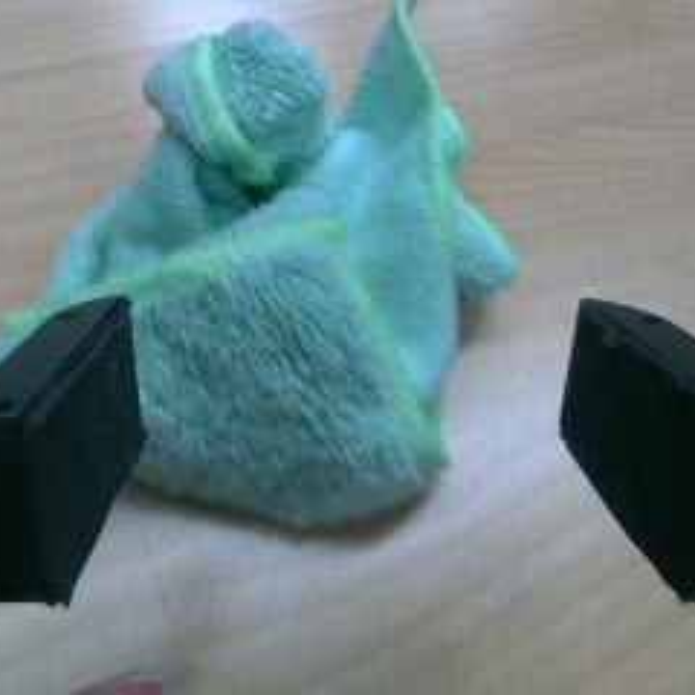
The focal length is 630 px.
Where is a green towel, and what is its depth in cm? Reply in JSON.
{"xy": [293, 241], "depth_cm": 13.4}
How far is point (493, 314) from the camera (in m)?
0.196
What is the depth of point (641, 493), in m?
0.085
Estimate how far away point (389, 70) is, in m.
0.173
